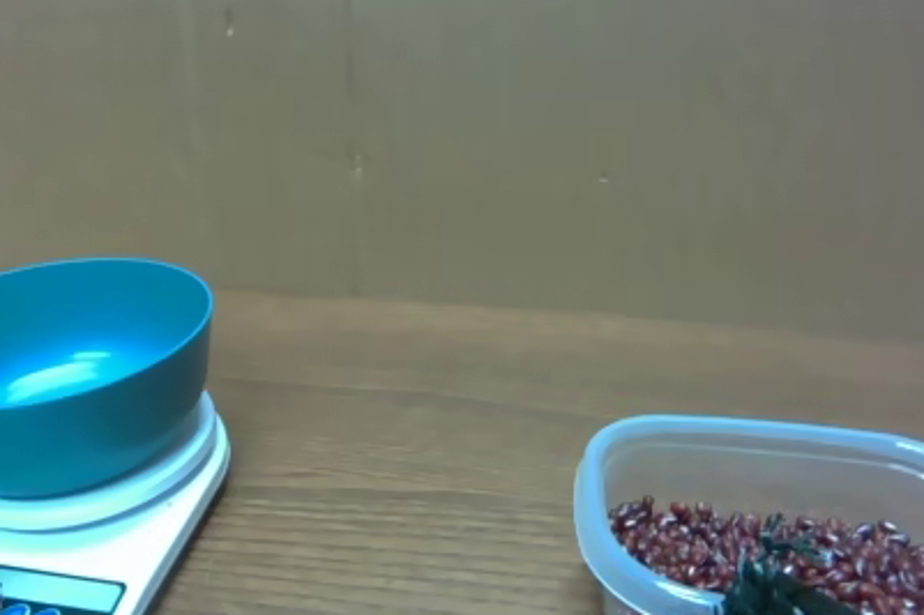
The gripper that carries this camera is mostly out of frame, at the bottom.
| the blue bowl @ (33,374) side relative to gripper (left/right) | Left |
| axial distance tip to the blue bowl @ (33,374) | 0.315m |
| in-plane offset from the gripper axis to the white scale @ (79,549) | Left: 0.130m / down: 0.163m |
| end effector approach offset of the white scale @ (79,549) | 0.193m |
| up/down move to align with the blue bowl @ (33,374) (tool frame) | Down: 0.140m |
